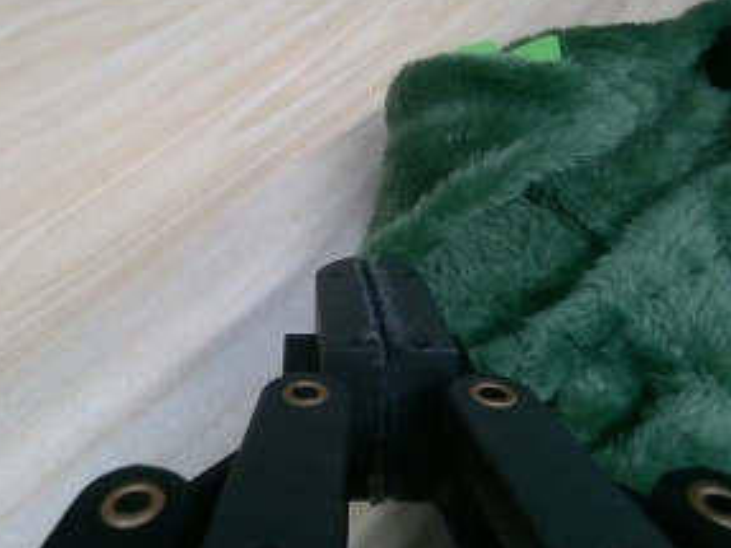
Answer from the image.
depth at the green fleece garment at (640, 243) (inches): 5
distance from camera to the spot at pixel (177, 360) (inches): 6
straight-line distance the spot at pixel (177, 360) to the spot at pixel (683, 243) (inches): 5
